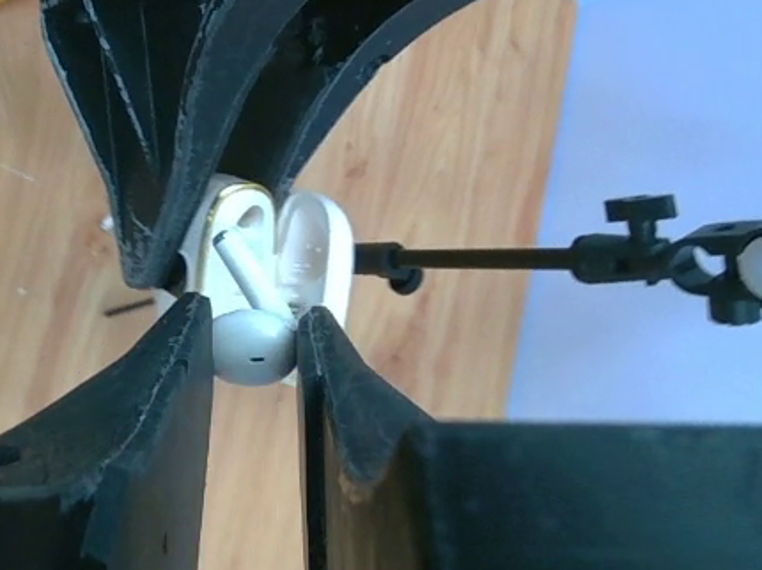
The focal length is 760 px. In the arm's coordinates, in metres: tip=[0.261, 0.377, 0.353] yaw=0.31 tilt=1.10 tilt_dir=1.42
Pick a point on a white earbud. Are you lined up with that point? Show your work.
White earbud: pixel (252, 330)
Going straight down, the gripper lands at: (254, 319)
Gap right in the picture ~ -0.005 m
Gap up in the picture ~ -0.002 m
Picture right, in the arm's axes = (cos(yaw), sin(yaw)) = (cos(0.31), sin(0.31)) = (0.952, 0.305)
Picture up, in the arm's axes = (-sin(yaw), cos(yaw)) = (-0.305, 0.952)
Move = gap right * picture right + gap up * picture up = -0.005 * (0.952, 0.305) + (-0.002) * (-0.305, 0.952) = (-0.004, -0.003) m
New position = tip + move = (0.261, 0.377) + (-0.004, -0.003) = (0.257, 0.374) m
Length of the move = sqrt((-0.004)**2 + (-0.003)**2) = 0.005 m
Lined up (within 0.02 m)? 0.005 < 0.02, so yes
